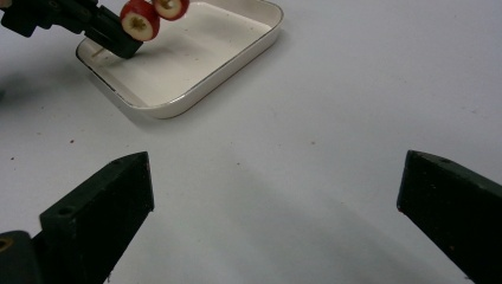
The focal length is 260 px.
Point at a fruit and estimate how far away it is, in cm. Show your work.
Location: (140, 20)
Endpoints: (121, 20), (159, 20)
Apparent span = 159 - 121 = 38 px
Actual span ≈ 2.9 cm
Depth = focal length * actual span / apparent span = 260 * 2.9 / 38 = 19.8 cm
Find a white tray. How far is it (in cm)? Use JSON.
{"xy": [204, 45], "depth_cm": 23.1}
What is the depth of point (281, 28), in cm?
23.4
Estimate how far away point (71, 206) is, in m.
0.059
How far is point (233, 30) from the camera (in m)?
0.239
